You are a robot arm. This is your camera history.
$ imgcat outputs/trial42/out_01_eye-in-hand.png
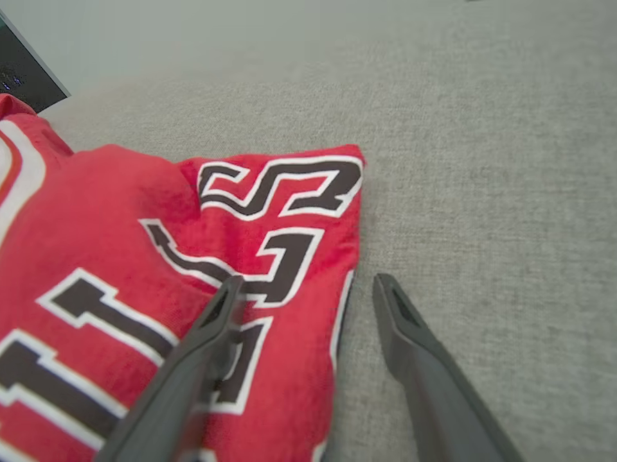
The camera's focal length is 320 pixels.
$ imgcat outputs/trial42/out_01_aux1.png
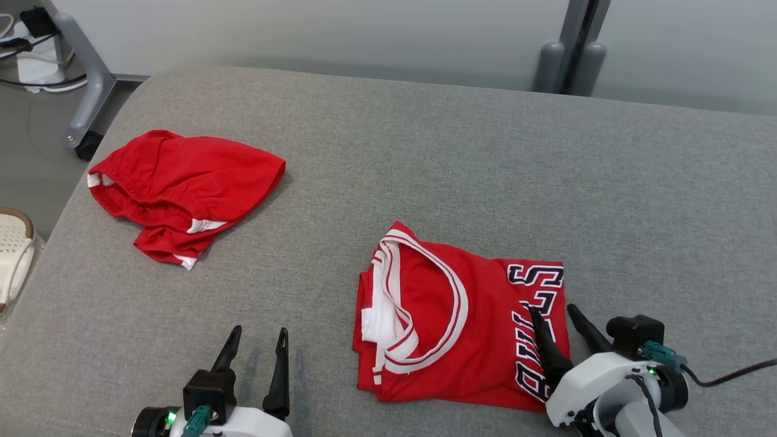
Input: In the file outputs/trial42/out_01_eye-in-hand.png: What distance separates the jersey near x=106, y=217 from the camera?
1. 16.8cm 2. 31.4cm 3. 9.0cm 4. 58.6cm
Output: 3.
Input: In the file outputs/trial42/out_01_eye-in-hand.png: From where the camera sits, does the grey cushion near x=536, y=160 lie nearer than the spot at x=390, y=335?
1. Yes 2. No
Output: 2.
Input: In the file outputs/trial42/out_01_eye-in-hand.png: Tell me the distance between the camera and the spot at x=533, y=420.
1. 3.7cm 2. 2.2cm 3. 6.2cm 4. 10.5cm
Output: 3.
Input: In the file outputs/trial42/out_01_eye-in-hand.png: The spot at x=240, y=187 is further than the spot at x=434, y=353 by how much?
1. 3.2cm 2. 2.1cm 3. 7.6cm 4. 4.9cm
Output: 4.
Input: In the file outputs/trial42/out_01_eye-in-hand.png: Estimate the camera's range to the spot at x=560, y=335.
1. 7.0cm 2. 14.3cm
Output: 1.
